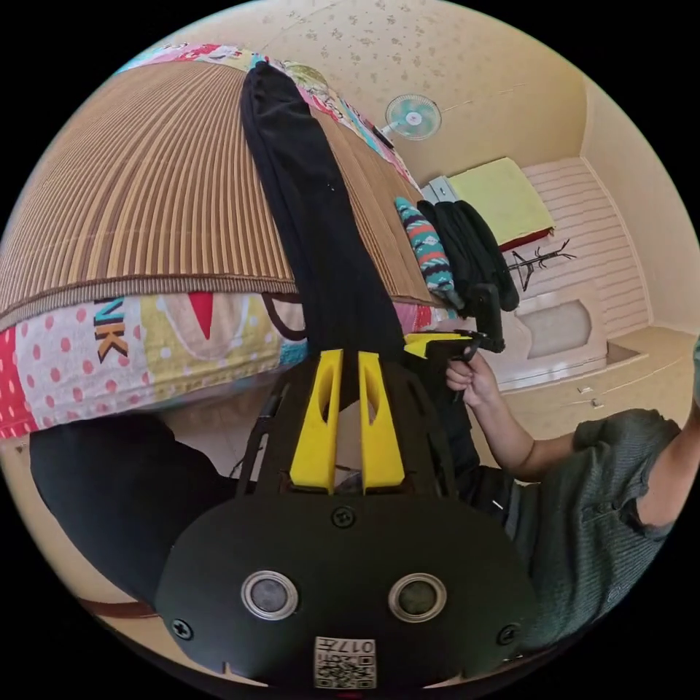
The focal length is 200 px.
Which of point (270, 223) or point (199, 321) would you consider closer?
point (199, 321)

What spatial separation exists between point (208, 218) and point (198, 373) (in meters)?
0.19

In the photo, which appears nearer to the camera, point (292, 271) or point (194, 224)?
point (194, 224)

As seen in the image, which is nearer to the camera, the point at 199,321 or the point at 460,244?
the point at 199,321

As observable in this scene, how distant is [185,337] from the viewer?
0.17m

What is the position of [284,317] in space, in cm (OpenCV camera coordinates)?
(-9.4, -5.5, 26.6)

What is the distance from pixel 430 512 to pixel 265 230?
0.34m

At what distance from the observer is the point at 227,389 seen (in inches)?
10.11

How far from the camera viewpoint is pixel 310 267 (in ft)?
0.93

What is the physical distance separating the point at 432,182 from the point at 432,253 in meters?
2.80

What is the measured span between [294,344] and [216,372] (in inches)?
4.63

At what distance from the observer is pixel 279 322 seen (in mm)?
262

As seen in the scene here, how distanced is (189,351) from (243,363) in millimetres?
73

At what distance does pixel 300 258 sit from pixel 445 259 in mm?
784

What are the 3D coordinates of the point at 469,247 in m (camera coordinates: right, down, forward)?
(0.493, -0.476, 0.732)

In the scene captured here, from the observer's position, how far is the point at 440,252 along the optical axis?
31.85 inches

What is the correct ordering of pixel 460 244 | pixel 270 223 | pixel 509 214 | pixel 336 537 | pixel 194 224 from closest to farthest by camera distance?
pixel 336 537, pixel 194 224, pixel 270 223, pixel 460 244, pixel 509 214

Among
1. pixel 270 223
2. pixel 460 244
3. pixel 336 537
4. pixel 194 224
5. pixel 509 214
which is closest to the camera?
pixel 336 537

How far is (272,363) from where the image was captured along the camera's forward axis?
11.14 inches

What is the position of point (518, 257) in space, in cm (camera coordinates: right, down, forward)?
(258.1, -157.9, 239.3)

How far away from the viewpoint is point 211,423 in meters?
0.85

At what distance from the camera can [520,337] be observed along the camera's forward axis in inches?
113.34

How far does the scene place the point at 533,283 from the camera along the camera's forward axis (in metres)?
2.45
